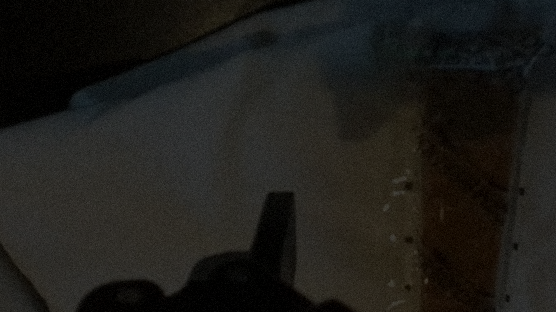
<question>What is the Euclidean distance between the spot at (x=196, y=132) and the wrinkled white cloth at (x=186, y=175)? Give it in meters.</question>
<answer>Taking depth into account, the spot at (x=196, y=132) and the wrinkled white cloth at (x=186, y=175) are 0.017 m apart.</answer>
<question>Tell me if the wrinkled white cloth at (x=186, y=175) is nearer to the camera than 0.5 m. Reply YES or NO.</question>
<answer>YES.</answer>
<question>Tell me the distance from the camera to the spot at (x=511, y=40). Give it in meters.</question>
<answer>The scene depth at the spot at (x=511, y=40) is 0.156 m.</answer>
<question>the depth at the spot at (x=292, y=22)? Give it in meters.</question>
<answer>The z-distance from the camera to the spot at (x=292, y=22) is 0.189 m.</answer>
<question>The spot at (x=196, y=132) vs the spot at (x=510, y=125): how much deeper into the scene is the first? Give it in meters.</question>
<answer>The depth of the spot at (x=196, y=132) exceeds that of the spot at (x=510, y=125) by 0.036 m.</answer>
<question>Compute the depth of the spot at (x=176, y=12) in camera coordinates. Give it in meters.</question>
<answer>Relative to the camera, the spot at (x=176, y=12) sits at a depth of 0.206 m.</answer>
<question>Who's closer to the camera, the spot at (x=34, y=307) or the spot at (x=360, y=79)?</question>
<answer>Of the spot at (x=34, y=307) and the spot at (x=360, y=79), the shallower in depth is the spot at (x=360, y=79).</answer>
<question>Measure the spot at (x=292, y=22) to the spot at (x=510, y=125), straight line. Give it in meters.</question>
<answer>The real-world distance between the spot at (x=292, y=22) and the spot at (x=510, y=125) is approximately 0.073 m.</answer>
